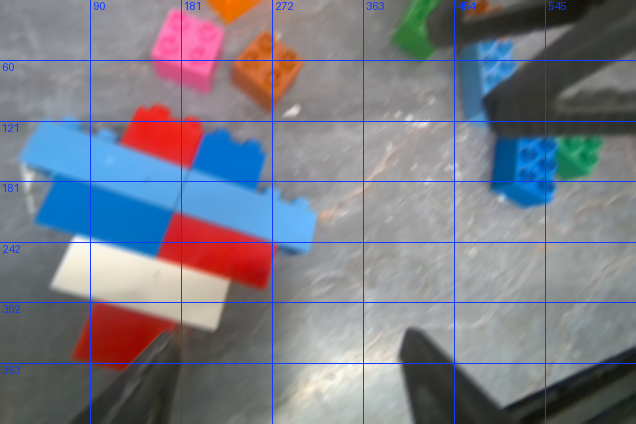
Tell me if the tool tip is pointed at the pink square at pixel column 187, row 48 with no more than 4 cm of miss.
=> No
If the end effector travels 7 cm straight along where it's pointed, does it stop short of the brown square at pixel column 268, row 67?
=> Yes
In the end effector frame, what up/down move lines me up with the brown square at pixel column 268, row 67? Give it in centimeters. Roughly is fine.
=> Up 6 cm
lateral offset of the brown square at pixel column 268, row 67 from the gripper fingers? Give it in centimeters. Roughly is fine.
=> Left 1 cm
